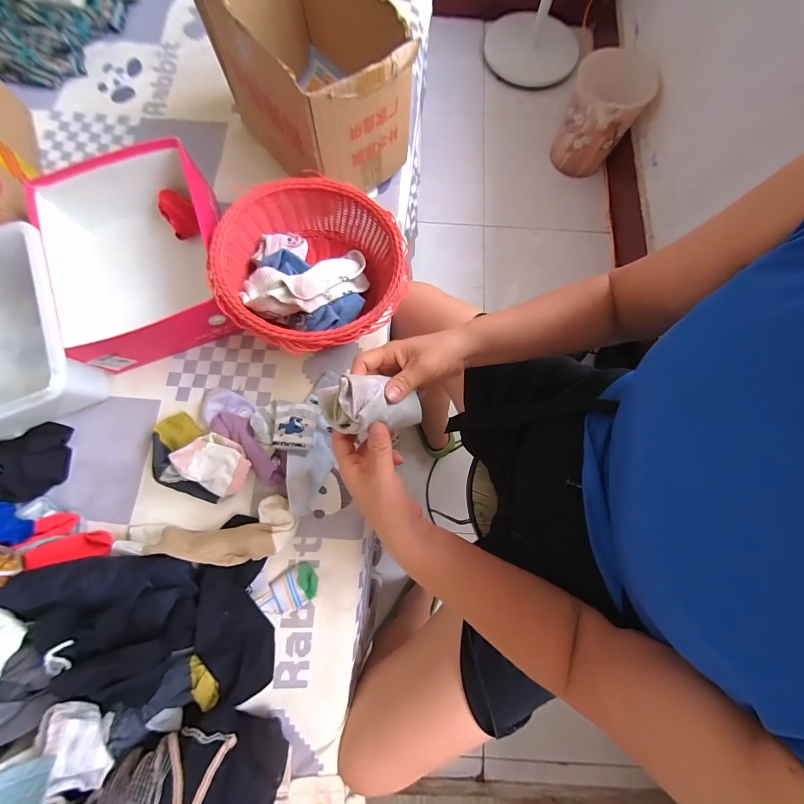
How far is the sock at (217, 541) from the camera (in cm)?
47.8
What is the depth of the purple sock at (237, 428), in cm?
51.2
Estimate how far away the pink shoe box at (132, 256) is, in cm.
55.8
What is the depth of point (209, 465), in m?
0.479
